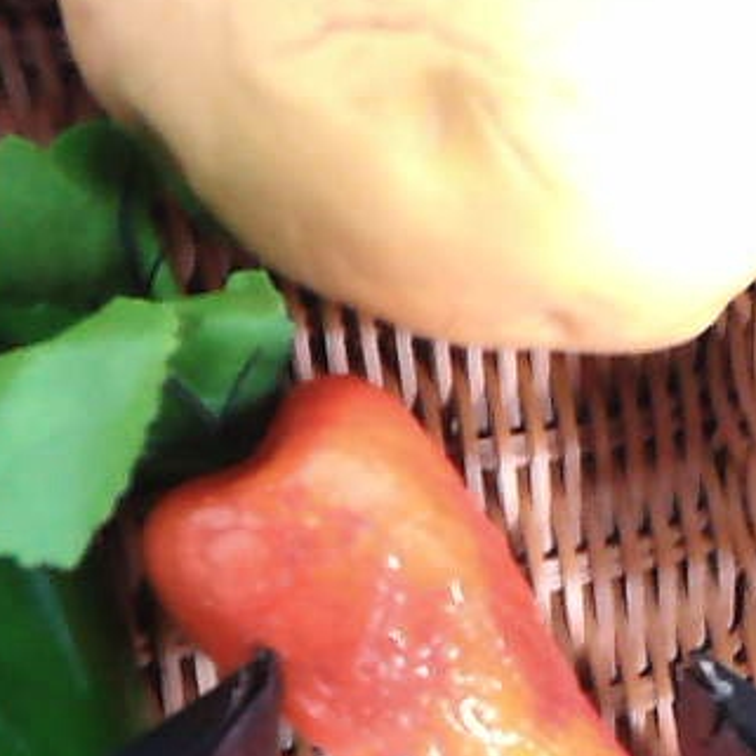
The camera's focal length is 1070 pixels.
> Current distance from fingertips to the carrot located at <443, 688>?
~1.0 centimetres
